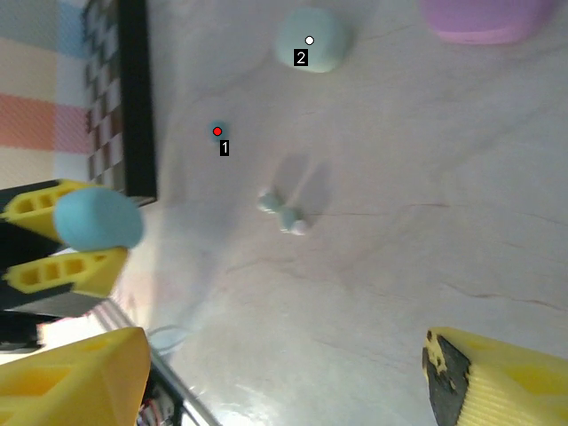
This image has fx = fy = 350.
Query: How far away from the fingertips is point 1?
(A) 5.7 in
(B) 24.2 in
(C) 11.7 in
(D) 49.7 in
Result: (C) 11.7 in
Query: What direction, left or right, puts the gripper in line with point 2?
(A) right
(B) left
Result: (A) right
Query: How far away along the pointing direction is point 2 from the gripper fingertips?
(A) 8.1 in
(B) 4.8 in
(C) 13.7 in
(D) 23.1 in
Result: (A) 8.1 in
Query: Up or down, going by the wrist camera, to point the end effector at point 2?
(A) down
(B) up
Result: (B) up
